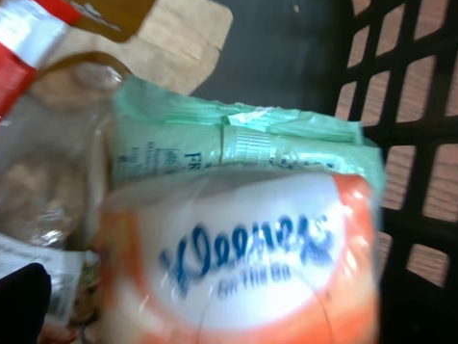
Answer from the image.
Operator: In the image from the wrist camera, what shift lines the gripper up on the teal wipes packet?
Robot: 0.8 centimetres to the left, then 4.6 centimetres up
